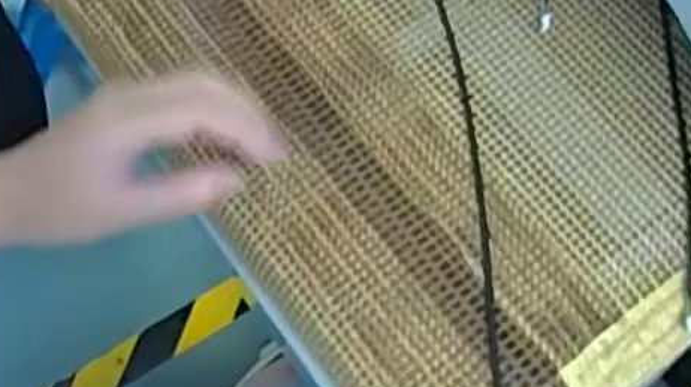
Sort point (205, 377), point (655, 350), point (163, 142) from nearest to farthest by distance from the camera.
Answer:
1. point (163, 142)
2. point (655, 350)
3. point (205, 377)

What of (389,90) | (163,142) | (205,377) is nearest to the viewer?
(163,142)

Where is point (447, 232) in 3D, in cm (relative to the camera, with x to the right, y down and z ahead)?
(5.1, 1.9, 44.0)

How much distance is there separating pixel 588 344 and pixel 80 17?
0.321 m

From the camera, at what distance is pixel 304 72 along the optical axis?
472 millimetres

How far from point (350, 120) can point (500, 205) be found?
8.8cm

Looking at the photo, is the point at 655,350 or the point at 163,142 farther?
the point at 655,350

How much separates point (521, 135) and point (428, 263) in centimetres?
8.7

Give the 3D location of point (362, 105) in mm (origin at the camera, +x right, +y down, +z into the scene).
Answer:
(9, -46, 465)

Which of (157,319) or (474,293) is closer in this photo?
(474,293)

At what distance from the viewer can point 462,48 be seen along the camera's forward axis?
18.84 inches

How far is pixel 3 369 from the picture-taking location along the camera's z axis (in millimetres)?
995

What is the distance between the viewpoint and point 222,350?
993 millimetres

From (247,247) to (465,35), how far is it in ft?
0.536

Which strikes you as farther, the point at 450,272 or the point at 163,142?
the point at 450,272

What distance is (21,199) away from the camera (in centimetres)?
37.7

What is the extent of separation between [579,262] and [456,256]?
6.1cm

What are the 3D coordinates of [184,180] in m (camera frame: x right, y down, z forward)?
(-0.066, -0.006, 0.374)

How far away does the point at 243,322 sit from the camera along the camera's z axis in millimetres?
1013

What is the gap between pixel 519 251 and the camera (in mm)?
436

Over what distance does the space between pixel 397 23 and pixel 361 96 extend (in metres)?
0.049

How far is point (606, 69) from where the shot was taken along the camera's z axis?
0.477m

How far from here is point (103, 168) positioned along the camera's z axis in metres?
0.368
